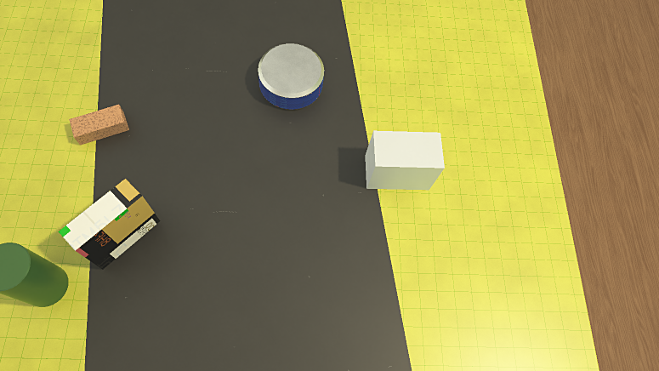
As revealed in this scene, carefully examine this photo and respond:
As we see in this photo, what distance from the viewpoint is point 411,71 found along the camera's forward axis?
0.67m

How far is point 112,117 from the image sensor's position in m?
0.58

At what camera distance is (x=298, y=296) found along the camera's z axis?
0.54m

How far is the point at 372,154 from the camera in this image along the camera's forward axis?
0.56 meters

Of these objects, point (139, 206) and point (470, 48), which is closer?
point (139, 206)

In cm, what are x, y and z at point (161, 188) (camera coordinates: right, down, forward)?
(-20.3, 0.4, 57.3)

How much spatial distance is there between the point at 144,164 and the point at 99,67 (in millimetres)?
162

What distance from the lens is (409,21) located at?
0.71 m

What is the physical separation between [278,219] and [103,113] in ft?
0.83

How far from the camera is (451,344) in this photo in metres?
0.53

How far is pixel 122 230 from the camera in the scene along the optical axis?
1.648 feet

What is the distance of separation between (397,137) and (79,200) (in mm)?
380

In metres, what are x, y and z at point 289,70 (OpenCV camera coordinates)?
(-0.051, -0.147, 0.615)

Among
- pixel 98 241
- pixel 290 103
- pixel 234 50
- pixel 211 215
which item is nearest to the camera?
pixel 98 241

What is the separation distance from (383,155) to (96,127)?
0.35 metres

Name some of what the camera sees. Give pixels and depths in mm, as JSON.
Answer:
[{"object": "box", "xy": [99, 124], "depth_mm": 577}, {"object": "can", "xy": [291, 76], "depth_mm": 612}, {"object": "cylinder", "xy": [22, 275], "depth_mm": 435}]

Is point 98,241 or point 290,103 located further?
point 290,103

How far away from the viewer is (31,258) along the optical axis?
1.462 feet
